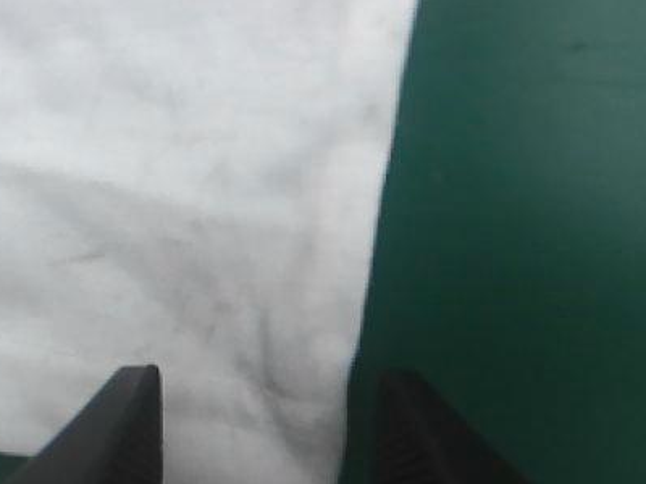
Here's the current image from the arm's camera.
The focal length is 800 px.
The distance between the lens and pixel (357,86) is 12.3 cm.
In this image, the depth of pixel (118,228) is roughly 13.6 cm.
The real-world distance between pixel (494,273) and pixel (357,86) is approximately 3.7 cm.
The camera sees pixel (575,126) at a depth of 12.2 cm.
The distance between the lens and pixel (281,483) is 14.3 cm.
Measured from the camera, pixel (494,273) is 12.9 cm away.
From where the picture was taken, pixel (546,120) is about 12.2 cm away.
